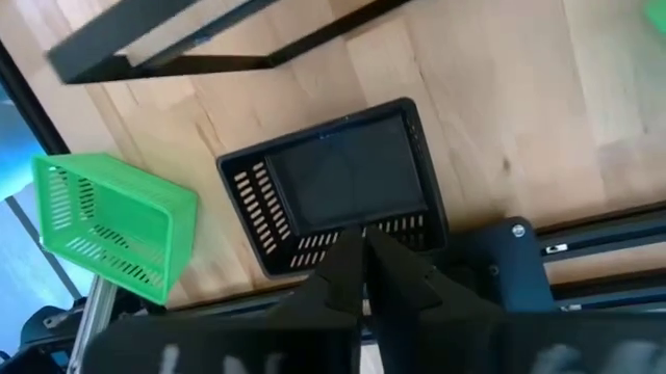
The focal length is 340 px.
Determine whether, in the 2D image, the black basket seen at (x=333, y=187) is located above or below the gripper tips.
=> The black basket seen at (x=333, y=187) appears above the gripper tips in the 2D image.
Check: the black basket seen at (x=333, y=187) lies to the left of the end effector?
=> Yes
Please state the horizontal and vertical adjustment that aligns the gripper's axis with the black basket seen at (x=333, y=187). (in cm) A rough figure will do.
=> Move 1 cm to the left and 5 cm down.
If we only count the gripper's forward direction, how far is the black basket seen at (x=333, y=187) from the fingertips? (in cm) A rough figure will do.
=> It's 18 cm.
